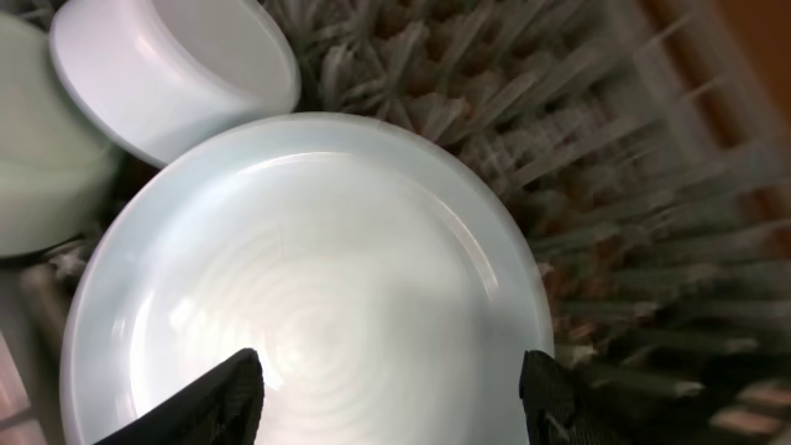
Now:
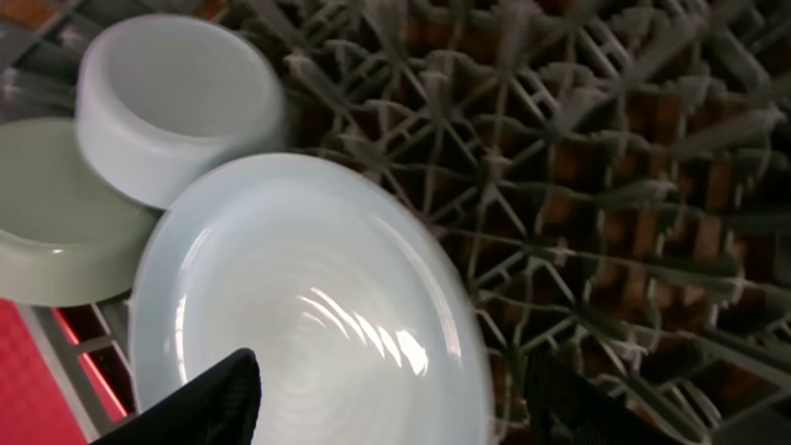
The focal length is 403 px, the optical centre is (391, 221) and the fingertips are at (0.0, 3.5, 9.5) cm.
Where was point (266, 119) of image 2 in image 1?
[287, 96]
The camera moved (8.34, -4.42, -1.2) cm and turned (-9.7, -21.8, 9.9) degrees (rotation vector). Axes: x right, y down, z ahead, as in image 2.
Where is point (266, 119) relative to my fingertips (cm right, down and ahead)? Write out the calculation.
Same point in image 1: (287, 96)
Lens distortion: small
With the camera's turn undone = (287, 96) rotated by (9.7, 21.8, -9.9) degrees = (414, 29)
Shift in x = 414 - 266 = 148 px
Pixels from centre = 414 - 391 = 23 px
Depth = (focal length * move right - pixels from centre * move ahead) / shift = (403 * 8.34 - 23 * (-1.2)) / 148 = (3361.02 - (-27.6)) / 148 = 3388.62 / 148 = 22.9 cm
Right of the camera = (x - centre x) * depth / focal length = (266 - 391) * 22.9 / 403 = -7.1 cm
Down from the camera = (y - centre y) * depth / focal length = (119 - 221) * 22.9 / 403 = -5.8 cm
From the fingertips = (right, down, depth) - fingertips = (-7.1, -5.8, 22.9) - (0.0, 3.5, 9.5) = (-7.1, -9.3, 13.4) cm
Is that point where the fingertips would close? no
